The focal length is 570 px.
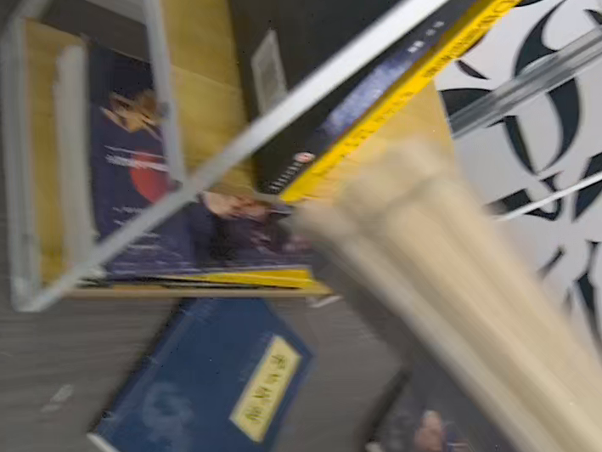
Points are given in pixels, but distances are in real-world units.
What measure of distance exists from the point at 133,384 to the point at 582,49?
81.0cm

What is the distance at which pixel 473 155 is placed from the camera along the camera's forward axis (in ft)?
3.286

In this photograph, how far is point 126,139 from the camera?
40.7 centimetres

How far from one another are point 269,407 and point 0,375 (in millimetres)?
219

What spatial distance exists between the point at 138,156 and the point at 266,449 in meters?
0.255

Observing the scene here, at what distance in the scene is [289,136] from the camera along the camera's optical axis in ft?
0.882

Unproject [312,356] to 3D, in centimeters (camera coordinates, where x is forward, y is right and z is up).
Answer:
(57.2, 1.5, -12.3)

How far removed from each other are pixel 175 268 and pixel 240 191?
0.131m

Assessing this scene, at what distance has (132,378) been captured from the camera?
43.9cm

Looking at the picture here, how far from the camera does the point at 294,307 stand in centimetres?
59.7

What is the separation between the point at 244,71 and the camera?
314 millimetres

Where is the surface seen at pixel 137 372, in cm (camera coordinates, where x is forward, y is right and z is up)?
(44.2, -12.1, -10.4)

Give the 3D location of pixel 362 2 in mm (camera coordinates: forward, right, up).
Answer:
(218, 25, 80)

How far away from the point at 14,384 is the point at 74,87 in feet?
0.611

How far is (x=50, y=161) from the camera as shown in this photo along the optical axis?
417 millimetres

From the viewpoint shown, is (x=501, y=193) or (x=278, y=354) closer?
(x=278, y=354)

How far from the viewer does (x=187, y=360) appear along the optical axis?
0.471 meters

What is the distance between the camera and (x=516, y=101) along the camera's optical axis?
0.953 meters

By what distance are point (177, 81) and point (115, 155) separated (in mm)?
131
